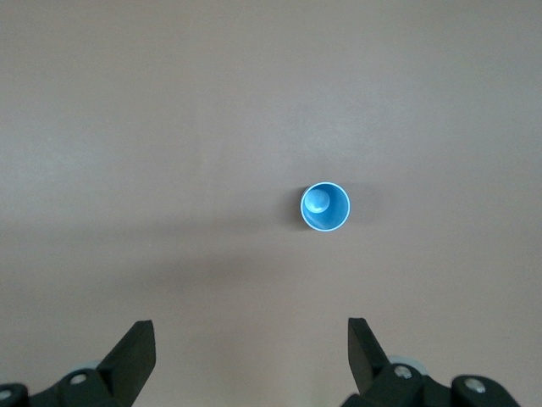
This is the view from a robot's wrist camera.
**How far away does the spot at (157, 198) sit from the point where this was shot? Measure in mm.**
approx. 634 mm

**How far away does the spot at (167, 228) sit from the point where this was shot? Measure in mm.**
approx. 640 mm

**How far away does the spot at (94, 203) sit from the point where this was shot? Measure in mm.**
approx. 636 mm

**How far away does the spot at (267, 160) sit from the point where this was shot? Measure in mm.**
approx. 624 mm

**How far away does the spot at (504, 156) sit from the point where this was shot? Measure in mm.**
approx. 618 mm

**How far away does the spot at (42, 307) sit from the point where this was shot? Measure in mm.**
approx. 660 mm

